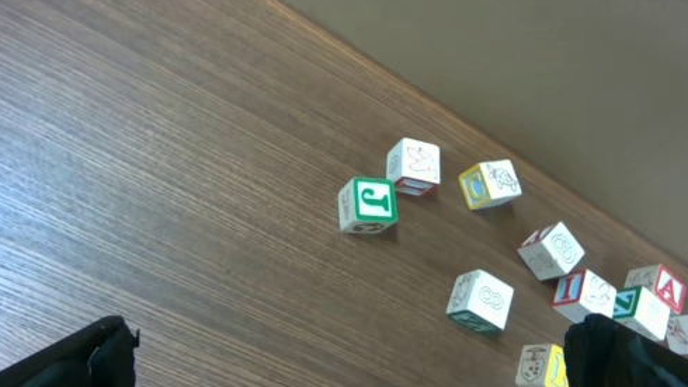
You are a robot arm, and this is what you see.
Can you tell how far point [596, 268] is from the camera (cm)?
38.3 centimeters
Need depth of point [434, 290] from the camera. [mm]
325 millimeters
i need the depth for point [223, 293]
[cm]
27.9 centimeters
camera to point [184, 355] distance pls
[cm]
26.1 centimeters
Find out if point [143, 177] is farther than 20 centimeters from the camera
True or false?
true
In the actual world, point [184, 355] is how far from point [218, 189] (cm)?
10.2 centimeters
